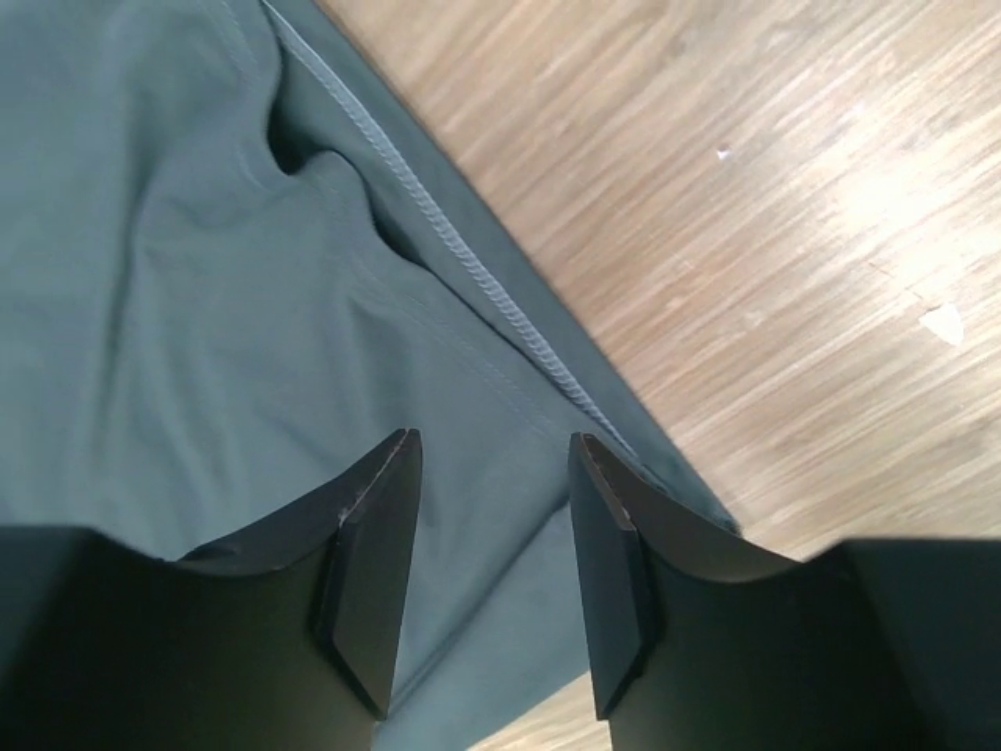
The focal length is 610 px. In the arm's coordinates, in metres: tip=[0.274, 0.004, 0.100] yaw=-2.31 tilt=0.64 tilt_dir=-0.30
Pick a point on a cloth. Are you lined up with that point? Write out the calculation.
Cloth: pixel (255, 280)
Going straight down, the gripper lands at: (565, 355)
Gap right in the image: about -0.131 m
Gap up in the image: about 0.022 m
Image right, in the arm's axes = (cos(yaw), sin(yaw)) = (cos(-2.31), sin(-2.31)) = (-0.674, -0.739)
Image up, in the arm's axes = (-sin(yaw), cos(yaw)) = (0.739, -0.674)
Move = gap right * image right + gap up * image up = -0.131 * (-0.674, -0.739) + 0.022 * (0.739, -0.674) = (0.105, 0.082) m
Target = tip + move = (0.274, 0.004) + (0.105, 0.082) = (0.379, 0.086) m
Length of the move = sqrt(0.105^2 + 0.082^2) = 0.133 m
Lined up (within 0.02 m)? 0.133 >= 0.02, so no
